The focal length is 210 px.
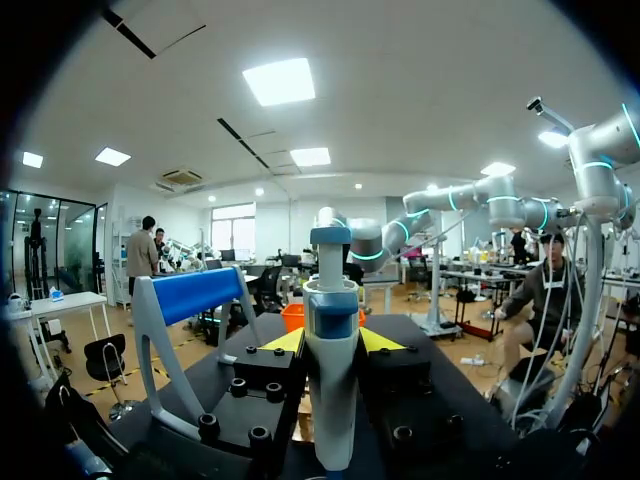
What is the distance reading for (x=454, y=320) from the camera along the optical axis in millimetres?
2606

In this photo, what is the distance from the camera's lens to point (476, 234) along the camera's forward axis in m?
5.295

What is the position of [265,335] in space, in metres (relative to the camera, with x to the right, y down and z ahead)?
(-0.234, 0.310, 0.704)

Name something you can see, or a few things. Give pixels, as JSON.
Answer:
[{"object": "pipette", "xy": [330, 380]}]

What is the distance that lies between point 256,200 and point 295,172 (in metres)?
2.043

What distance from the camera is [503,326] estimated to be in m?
2.062

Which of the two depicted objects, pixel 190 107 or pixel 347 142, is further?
pixel 347 142

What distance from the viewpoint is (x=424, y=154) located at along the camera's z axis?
10.251 ft

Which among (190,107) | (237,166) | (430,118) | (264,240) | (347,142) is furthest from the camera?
(264,240)

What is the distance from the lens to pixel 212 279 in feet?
1.204

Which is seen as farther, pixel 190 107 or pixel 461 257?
pixel 461 257

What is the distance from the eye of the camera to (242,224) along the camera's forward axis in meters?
5.666

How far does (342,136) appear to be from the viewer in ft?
8.806

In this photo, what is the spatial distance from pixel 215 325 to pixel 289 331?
7.371 feet

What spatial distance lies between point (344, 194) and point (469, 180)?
3226 millimetres

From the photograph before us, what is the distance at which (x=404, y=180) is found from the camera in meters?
4.318

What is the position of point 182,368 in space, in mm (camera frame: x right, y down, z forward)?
(-1358, 1090, 1376)

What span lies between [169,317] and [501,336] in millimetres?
2950
